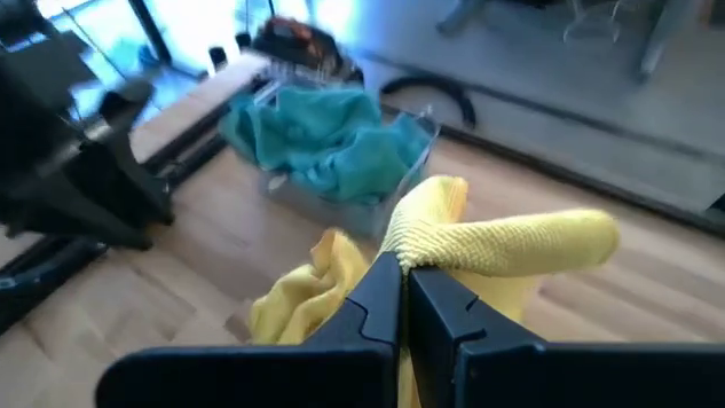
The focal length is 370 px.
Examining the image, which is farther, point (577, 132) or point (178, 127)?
point (577, 132)

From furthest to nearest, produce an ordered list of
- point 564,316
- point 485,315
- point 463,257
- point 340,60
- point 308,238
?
point 340,60 → point 308,238 → point 564,316 → point 463,257 → point 485,315

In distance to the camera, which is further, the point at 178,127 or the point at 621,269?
the point at 178,127

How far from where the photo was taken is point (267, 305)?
1.062 feet

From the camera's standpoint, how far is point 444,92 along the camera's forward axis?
207.1 centimetres

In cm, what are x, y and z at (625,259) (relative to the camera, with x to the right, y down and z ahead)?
(32.5, 6.8, 44.6)

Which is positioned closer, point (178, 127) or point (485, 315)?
point (485, 315)

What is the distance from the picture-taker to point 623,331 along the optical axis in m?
0.394

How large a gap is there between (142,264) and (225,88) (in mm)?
379

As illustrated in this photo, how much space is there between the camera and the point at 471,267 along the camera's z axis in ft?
0.347

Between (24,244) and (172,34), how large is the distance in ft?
9.018

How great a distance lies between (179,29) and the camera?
9.134 feet

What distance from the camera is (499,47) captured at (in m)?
2.355

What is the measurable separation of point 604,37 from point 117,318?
9.568ft

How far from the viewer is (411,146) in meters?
0.457

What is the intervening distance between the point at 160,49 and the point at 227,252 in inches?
101.09

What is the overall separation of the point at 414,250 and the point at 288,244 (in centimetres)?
41.6

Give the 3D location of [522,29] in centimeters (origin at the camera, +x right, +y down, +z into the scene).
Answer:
(108.8, -118.5, 247.6)

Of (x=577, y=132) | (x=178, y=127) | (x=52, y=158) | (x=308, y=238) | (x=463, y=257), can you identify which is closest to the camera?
(x=463, y=257)

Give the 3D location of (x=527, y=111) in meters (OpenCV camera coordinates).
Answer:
(0.884, -0.494, 1.959)

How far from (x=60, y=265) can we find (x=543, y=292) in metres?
0.602

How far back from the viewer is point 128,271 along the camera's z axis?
489mm

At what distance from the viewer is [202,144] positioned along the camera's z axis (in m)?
0.623
